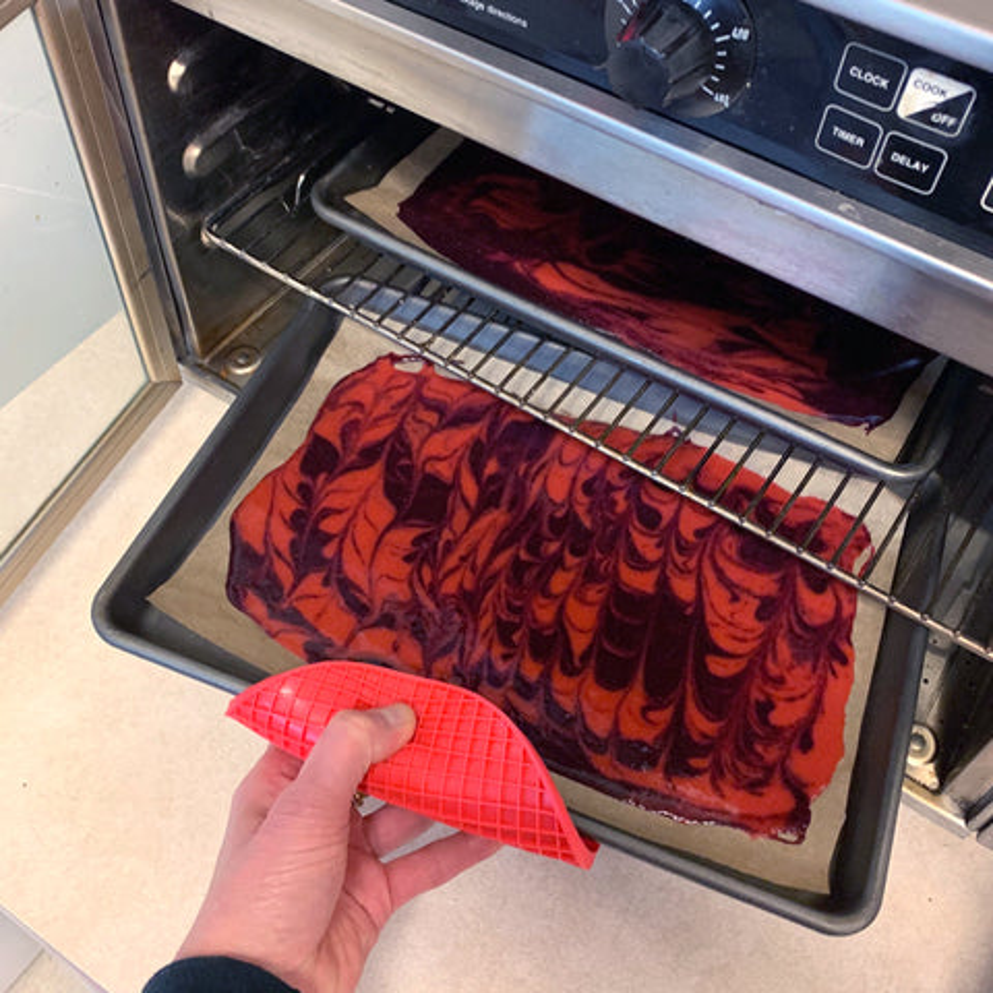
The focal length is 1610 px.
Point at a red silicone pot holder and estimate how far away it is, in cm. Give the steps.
Position in the image: (439, 754)
Edge pixels: (265, 679), (596, 845)
Apparent size = √((596 - 265)² + (845 - 679)²) = 370 px
Real size ≈ 17.6 cm
Depth = focal length × real size / apparent size = 1610 × 17.6 / 370 = 76.6 cm
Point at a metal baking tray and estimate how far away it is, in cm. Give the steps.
Position in the image: (230, 669)
Edge pixels: (168, 501), (894, 811)
Apparent size = √((894 - 168)² + (811 - 501)²) = 789 px
Real size ≈ 42.2 cm
Depth = focal length × real size / apparent size = 1610 × 42.2 / 789 = 86.1 cm
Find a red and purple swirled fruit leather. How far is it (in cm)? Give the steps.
Position in the image: (563, 592)
Edge pixels: (272, 474), (843, 716)
Apparent size = √((843 - 272)² + (716 - 474)²) = 620 px
Real size ≈ 34.4 cm
Depth = focal length × real size / apparent size = 1610 × 34.4 / 620 = 89.3 cm
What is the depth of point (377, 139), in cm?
95.5
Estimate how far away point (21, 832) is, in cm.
84.5
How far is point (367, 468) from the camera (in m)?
0.943
